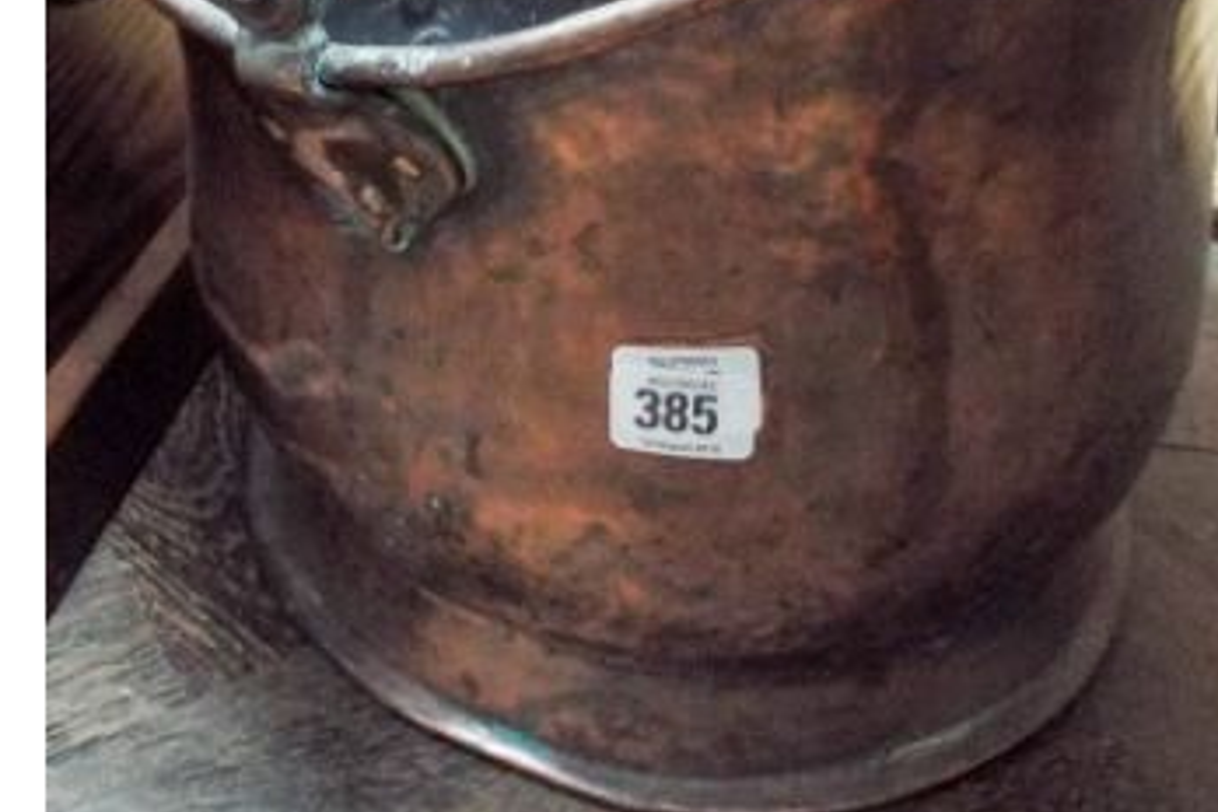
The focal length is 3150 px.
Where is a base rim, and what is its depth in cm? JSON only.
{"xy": [687, 789], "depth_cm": 84.8}
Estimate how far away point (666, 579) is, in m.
0.801
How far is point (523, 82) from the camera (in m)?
0.733
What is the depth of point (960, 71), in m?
0.736
